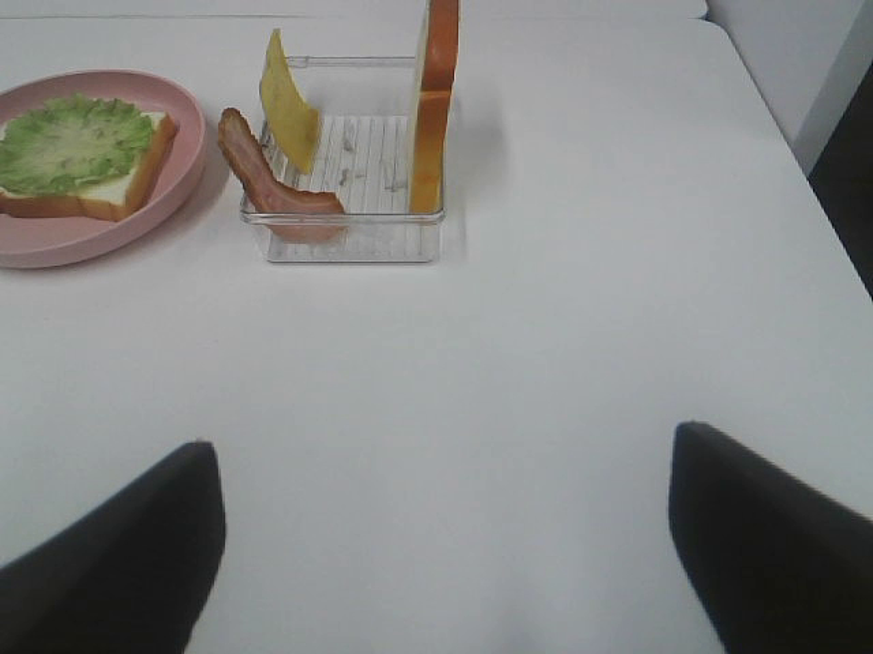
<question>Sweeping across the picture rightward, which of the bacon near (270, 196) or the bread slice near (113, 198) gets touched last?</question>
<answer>the bacon</answer>
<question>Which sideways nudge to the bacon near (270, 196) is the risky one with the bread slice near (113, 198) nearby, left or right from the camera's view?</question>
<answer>left</answer>
